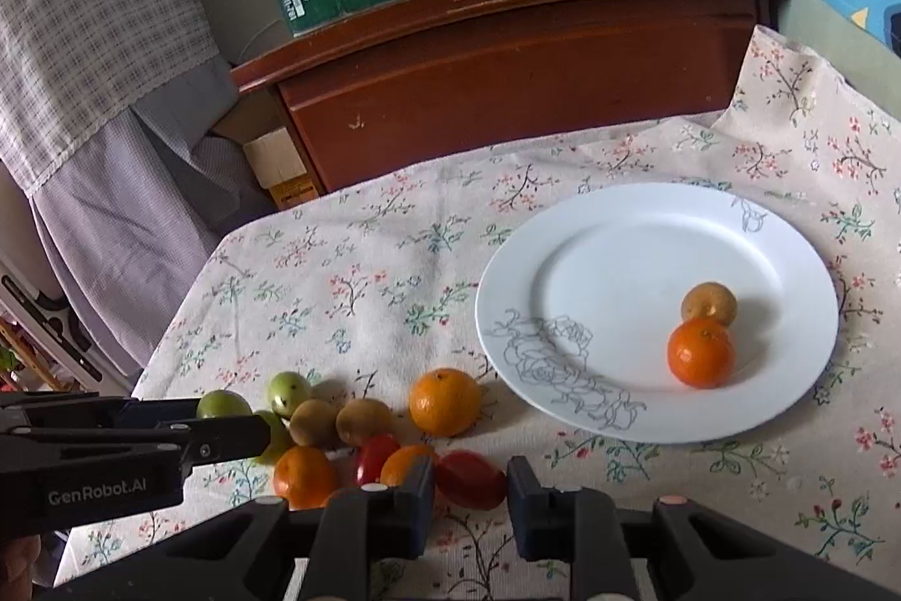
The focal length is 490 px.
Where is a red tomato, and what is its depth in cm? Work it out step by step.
Position in the image: (472, 483)
Endpoints: (459, 505), (483, 457)
Span in pixels = √((483 - 459)² + (505 - 457)²) = 54 px
Real span ≈ 1.6 cm
Depth = focal length × real span / span in pixels = 490 × 1.6 / 54 = 14.5 cm
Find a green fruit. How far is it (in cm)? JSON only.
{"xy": [287, 389], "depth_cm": 25.8}
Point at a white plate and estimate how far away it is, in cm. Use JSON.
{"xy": [576, 310], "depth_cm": 26.3}
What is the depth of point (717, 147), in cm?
33.0
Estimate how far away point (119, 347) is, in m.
0.660
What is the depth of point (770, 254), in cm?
24.3
